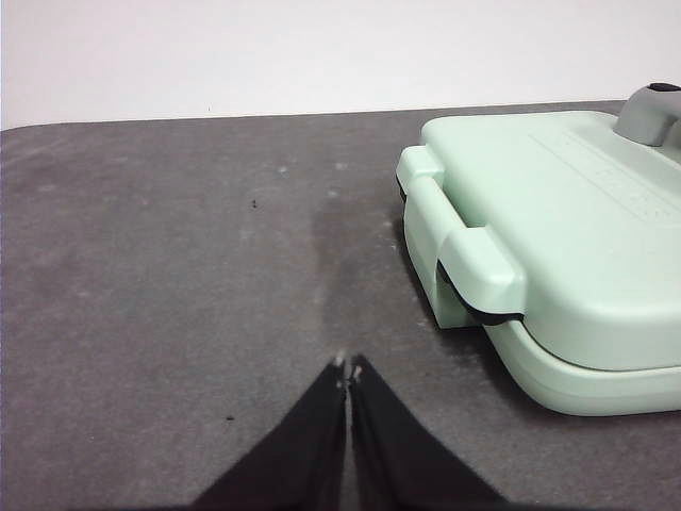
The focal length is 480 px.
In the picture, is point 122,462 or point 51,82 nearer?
point 122,462

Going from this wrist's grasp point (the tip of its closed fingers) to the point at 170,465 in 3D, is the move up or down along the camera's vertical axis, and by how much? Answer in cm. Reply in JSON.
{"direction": "down", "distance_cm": 6.8}

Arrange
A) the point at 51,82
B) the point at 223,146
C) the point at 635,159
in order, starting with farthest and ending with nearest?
the point at 51,82 > the point at 223,146 > the point at 635,159

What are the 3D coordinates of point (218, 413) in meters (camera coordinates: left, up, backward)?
(0.068, -0.082, -0.252)

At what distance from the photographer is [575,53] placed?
27.71 inches

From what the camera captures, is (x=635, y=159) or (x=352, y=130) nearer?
(x=635, y=159)

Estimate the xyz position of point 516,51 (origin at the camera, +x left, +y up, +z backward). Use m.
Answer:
(-0.238, 0.291, -0.690)

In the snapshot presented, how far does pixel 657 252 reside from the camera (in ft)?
0.72

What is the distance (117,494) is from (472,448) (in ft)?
0.54

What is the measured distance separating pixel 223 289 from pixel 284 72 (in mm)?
420

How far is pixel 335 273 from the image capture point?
35.8cm

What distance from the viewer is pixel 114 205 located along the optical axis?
1.470ft

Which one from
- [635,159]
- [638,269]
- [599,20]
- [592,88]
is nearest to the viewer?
[638,269]

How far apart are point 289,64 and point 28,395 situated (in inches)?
20.67

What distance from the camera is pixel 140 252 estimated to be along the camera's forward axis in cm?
38.0

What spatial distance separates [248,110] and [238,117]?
18 mm

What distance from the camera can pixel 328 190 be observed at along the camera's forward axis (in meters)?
0.48

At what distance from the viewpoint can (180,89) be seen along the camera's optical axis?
652 millimetres

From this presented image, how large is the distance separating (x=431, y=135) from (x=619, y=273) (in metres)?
0.19

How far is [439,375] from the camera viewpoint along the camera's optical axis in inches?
10.76

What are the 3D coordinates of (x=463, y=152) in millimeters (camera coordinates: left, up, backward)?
(-77, 70, -325)

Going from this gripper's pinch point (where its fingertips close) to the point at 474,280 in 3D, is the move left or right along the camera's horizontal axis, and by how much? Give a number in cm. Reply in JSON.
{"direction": "right", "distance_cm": 5.8}

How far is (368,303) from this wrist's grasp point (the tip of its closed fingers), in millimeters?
205

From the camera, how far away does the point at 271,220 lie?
16.71 inches

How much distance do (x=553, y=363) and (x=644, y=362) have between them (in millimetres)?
35

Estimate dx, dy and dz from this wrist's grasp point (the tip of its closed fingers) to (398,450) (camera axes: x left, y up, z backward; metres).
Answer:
(-0.007, -0.001, 0.046)

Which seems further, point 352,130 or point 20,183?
point 352,130
